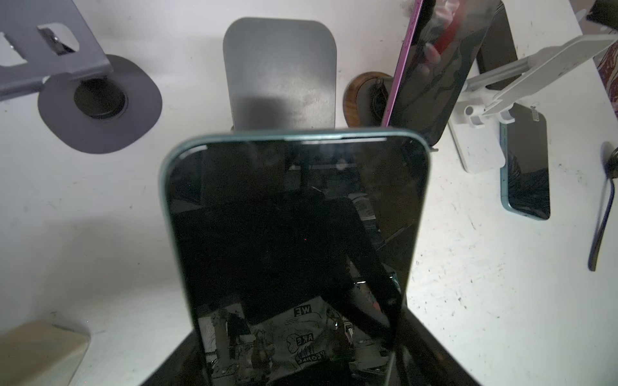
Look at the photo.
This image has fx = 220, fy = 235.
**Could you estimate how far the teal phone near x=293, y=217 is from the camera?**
Somewhere near 5.8 cm.

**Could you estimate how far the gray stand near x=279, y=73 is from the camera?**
Somewhere near 12.5 cm.

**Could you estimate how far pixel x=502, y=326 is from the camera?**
Somewhere near 23.8 cm.

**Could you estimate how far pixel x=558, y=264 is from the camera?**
Somewhere near 27.6 cm.

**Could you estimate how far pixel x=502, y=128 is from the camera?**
Somewhere near 29.4 cm.

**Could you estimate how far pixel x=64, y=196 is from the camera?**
Somewhere near 16.6 cm.

